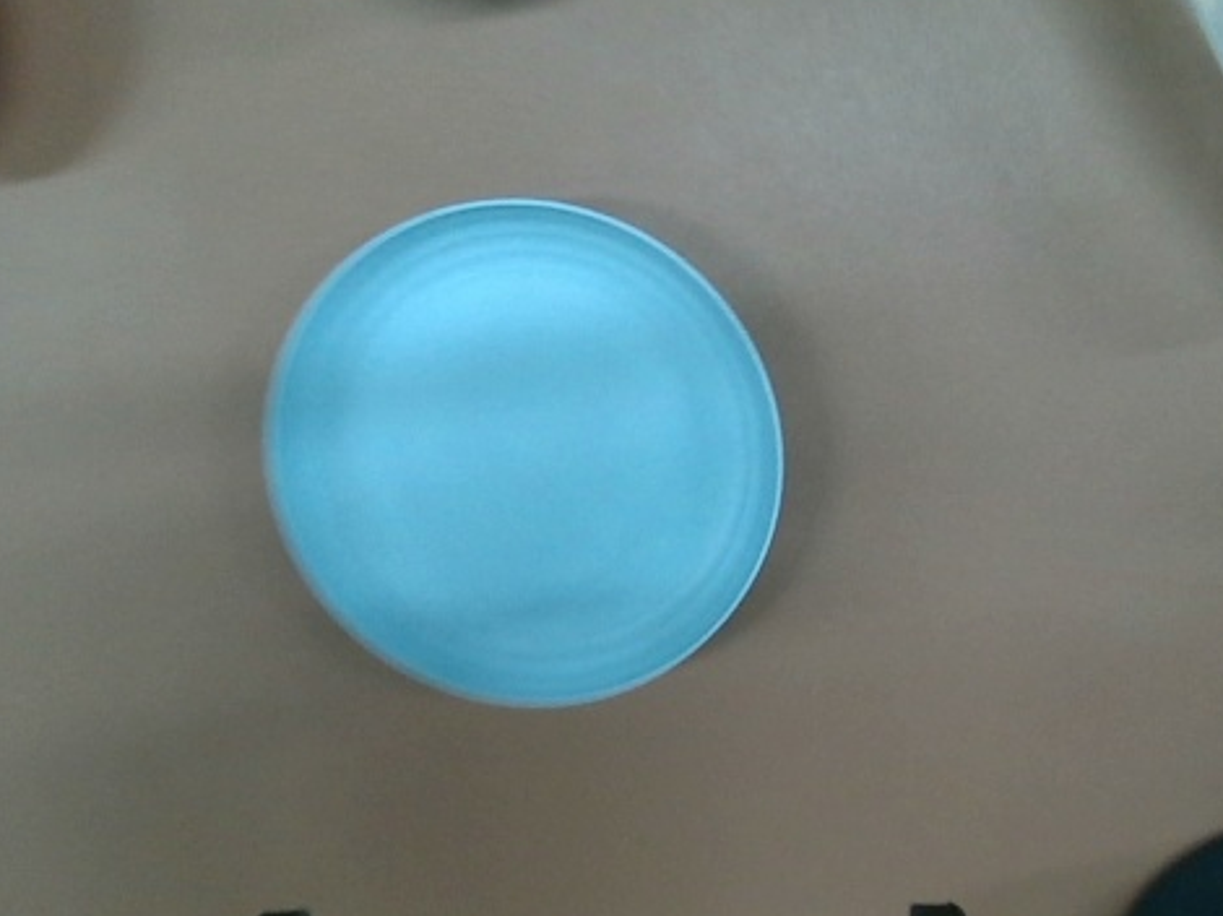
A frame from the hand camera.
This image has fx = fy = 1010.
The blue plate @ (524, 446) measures 0.204 meters across.
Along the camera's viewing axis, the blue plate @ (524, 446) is 0.403 meters out.
